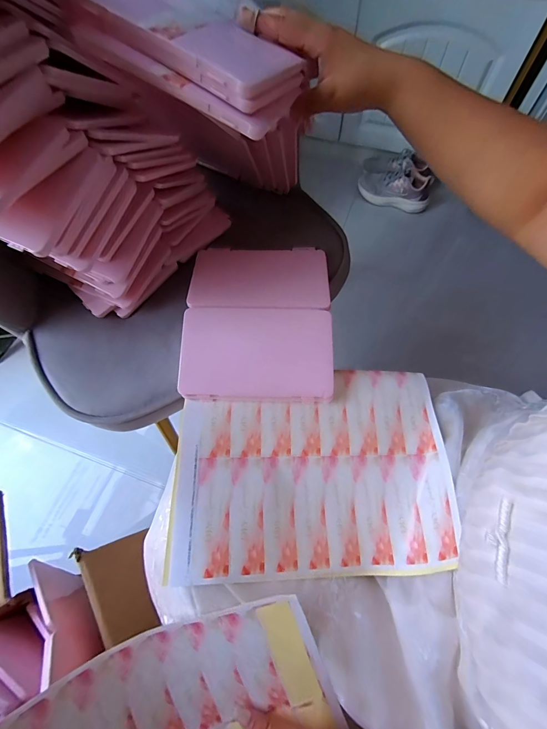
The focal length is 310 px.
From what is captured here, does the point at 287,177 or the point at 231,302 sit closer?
the point at 231,302

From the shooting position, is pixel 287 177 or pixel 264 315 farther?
pixel 287 177

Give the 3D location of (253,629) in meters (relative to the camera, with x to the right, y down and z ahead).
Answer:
(-0.018, 0.238, 0.283)

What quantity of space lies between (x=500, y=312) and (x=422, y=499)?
121.5 centimetres

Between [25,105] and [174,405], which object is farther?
[174,405]

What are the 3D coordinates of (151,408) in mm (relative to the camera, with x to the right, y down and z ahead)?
(-144, 51, 372)

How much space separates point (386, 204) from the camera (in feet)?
3.788

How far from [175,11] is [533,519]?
0.507 m

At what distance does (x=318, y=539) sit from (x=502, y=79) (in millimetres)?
1493

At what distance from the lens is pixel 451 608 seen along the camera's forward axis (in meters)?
0.275

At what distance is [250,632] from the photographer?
0.283 metres

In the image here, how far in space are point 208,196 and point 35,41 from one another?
23.9 cm

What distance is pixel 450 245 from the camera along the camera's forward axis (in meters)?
1.175

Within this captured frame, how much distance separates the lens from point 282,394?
1.194 ft

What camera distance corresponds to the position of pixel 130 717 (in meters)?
0.280

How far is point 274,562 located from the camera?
304 mm

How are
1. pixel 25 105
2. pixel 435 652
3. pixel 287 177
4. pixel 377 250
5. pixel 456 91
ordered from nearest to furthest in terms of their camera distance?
pixel 25 105, pixel 435 652, pixel 456 91, pixel 287 177, pixel 377 250

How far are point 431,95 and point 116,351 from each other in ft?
1.404

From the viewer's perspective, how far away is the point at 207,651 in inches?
11.33

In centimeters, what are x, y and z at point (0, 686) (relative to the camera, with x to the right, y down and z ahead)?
(-26.6, 31.4, 30.7)

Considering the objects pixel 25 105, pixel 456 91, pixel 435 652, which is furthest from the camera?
pixel 456 91

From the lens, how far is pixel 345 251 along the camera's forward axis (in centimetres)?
45.5

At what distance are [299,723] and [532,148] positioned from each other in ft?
1.859
